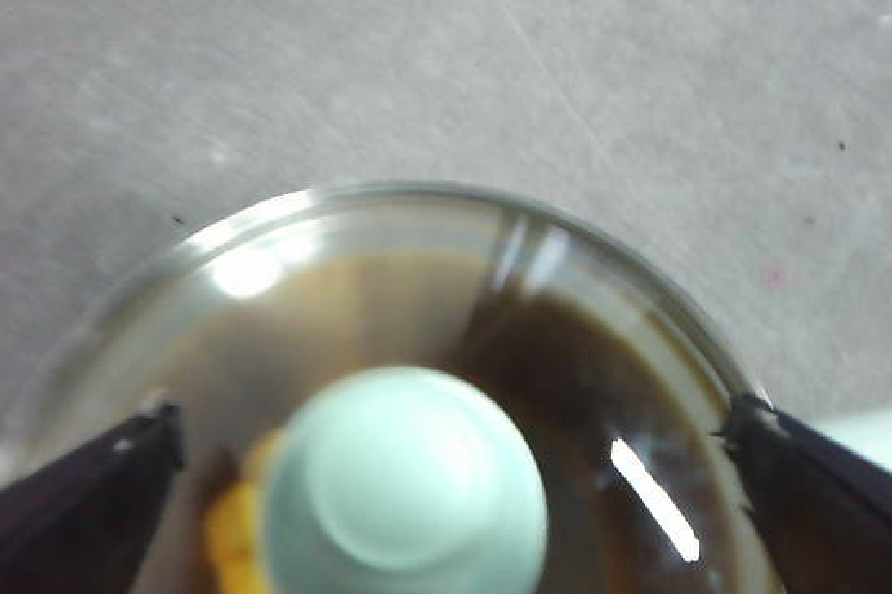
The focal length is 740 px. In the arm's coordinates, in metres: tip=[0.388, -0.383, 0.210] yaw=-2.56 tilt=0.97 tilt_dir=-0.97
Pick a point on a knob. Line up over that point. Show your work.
Knob: pixel (407, 506)
Going straight down, the gripper lands at: (462, 422)
Offset right in the image ≈ -0.007 m
Offset up in the image ≈ -0.017 m
Image right, in the arm's axes = (cos(yaw), sin(yaw)) = (cos(-2.56), sin(-2.56)) = (-0.836, -0.549)
Image up, in the arm's axes = (-sin(yaw), cos(yaw)) = (0.549, -0.836)
Move = offset right * image right + offset up * image up = -0.007 * (-0.836, -0.549) + (-0.017) * (0.549, -0.836) = (-0.003, 0.018) m
New position = tip + move = (0.388, -0.383) + (-0.003, 0.018) = (0.385, -0.365) m
Distance to move = sqrt((-0.003)^2 + 0.018^2) = 0.018 m
Lined up already (within 0.02 m)? 0.018 < 0.02, so yes
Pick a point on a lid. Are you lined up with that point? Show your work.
Lid: pixel (575, 343)
Going straight down, the gripper lands at: (462, 422)
Offset right in the image ≈ 0.025 m
Offset up in the image ≈ 0.030 m
Image right, in the arm's axes = (cos(yaw), sin(yaw)) = (cos(-2.56), sin(-2.56)) = (-0.836, -0.549)
Image up, in the arm's axes = (-sin(yaw), cos(yaw)) = (0.549, -0.836)
Move = offset right * image right + offset up * image up = 0.025 * (-0.836, -0.549) + 0.030 * (0.549, -0.836) = (-0.004, -0.039) m
New position = tip + move = (0.388, -0.383) + (-0.004, -0.039) = (0.384, -0.422) m
Distance to move = sqrt((-0.004)^2 + (-0.039)^2) = 0.039 m
Lined up (within 0.02 m)? 0.039 >= 0.02, so no
